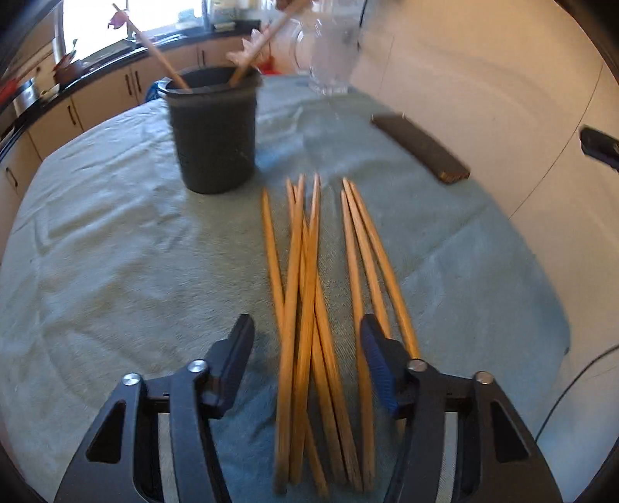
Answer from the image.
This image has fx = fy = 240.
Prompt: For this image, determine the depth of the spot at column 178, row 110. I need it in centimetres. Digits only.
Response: 13.2

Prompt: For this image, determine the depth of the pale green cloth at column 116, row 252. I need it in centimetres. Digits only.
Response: 15.1

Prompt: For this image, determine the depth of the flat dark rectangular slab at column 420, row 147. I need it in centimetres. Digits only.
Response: 28.1

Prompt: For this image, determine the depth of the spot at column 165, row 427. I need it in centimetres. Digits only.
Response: 9.5

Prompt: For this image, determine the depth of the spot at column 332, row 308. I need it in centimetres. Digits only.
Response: 15.2

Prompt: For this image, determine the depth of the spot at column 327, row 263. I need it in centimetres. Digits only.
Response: 17.0

